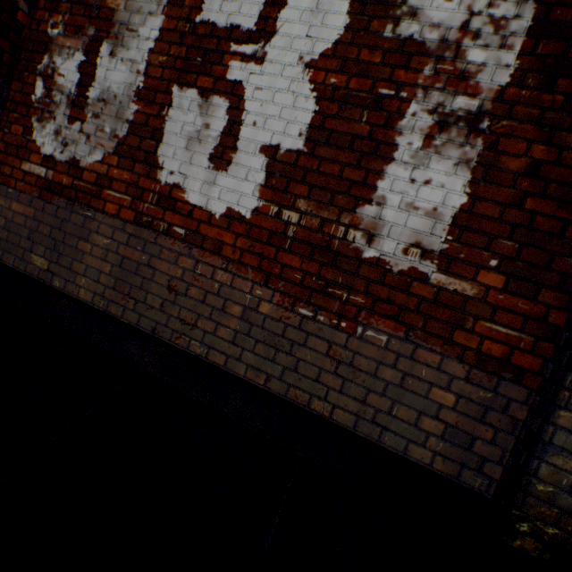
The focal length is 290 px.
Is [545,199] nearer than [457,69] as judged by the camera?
Yes

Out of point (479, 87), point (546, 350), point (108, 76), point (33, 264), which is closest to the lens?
point (546, 350)

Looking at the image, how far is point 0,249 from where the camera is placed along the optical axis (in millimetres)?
2588

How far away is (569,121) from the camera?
60.7 inches

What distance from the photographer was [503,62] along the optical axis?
5.32 ft

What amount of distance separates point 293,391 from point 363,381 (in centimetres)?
46

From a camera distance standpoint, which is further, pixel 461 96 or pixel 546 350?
pixel 461 96

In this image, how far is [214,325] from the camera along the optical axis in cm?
205

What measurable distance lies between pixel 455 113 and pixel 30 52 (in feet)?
11.6

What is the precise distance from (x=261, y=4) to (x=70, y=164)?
1.93 metres

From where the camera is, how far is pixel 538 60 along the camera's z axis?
1.58 m

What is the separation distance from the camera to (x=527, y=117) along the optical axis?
159cm

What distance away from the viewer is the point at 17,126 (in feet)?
8.39

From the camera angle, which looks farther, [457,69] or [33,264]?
[33,264]

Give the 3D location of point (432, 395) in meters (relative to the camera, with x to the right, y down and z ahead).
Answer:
(0.86, 0.65, 1.69)

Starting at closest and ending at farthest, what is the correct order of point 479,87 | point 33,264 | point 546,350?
point 546,350, point 479,87, point 33,264

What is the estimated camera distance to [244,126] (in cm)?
201

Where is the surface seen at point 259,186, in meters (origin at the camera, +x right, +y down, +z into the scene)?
(-0.18, -0.69, 1.98)

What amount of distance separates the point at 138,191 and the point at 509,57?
255cm

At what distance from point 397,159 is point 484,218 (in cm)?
61

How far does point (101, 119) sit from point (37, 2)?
52.4 inches

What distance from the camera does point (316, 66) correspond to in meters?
1.89

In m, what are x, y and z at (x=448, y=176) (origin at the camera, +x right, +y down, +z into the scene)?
(0.96, -0.64, 1.68)
